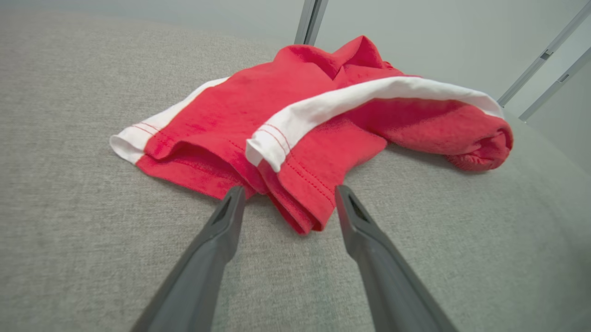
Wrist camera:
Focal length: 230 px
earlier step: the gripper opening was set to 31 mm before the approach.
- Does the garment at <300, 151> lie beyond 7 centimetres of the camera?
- yes
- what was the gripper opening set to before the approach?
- it was set to 31 mm.
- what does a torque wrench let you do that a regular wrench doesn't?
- it lets you tighten a bolt to a specific torque.
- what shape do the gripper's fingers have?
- they're long and narrow, tapering toward the tips.
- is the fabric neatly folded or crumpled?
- it's crumpled up in a loose heap.
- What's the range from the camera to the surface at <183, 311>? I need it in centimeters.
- 5.7 centimetres
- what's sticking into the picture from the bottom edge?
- two dark gripper fingers
